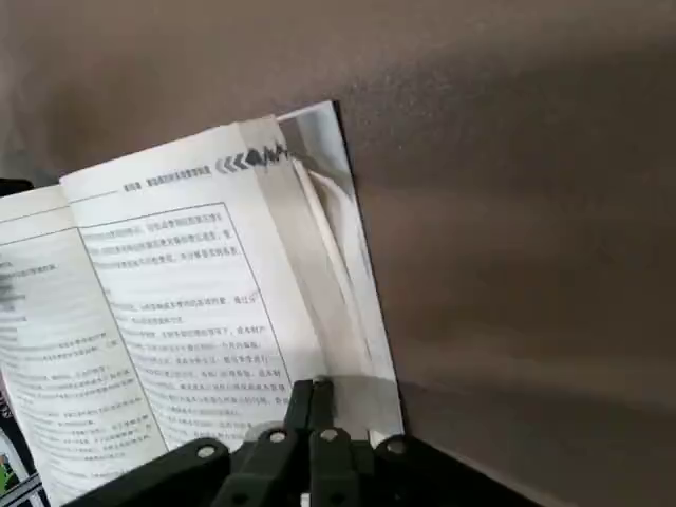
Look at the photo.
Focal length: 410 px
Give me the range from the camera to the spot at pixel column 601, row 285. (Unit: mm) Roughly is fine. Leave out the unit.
89

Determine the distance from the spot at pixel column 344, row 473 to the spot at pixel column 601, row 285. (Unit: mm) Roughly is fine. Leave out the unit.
69

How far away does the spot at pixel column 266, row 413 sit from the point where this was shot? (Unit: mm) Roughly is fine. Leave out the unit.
168

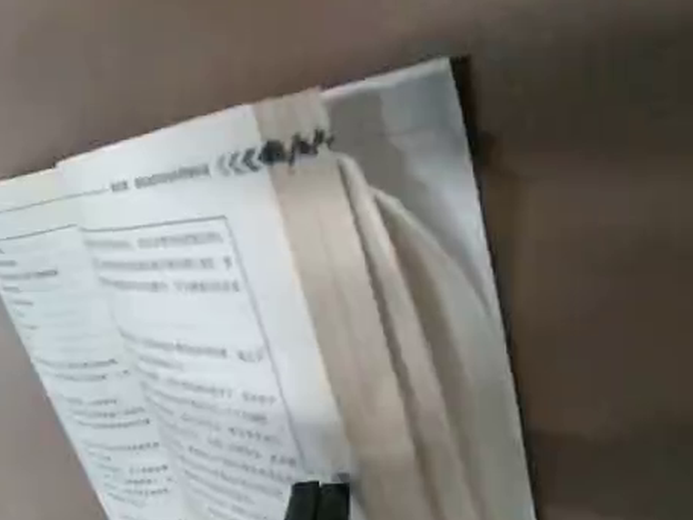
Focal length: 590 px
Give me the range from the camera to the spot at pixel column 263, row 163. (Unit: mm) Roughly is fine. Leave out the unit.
138

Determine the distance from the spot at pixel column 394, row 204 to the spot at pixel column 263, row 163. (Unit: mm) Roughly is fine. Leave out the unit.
34

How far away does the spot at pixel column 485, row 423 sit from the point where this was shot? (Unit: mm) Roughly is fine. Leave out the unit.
159

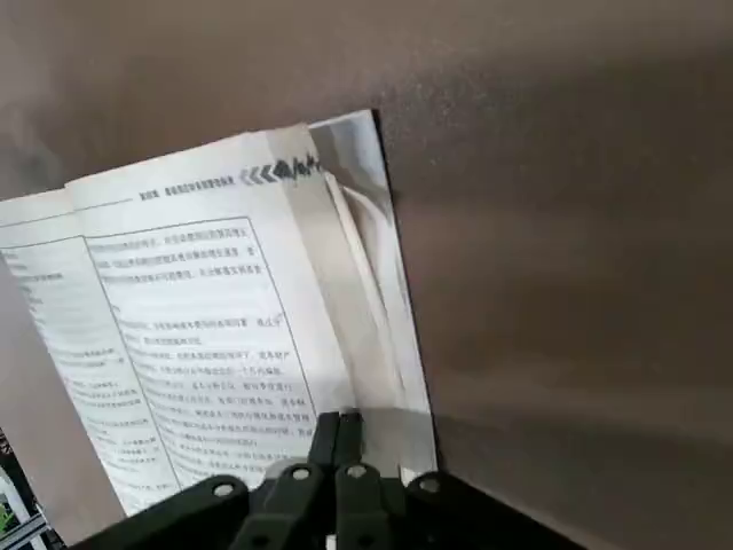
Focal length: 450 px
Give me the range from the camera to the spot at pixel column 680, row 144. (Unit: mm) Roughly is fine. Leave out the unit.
79

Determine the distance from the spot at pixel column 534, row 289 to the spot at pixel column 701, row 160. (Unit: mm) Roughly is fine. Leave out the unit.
41

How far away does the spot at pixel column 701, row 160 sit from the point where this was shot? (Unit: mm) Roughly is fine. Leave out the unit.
78

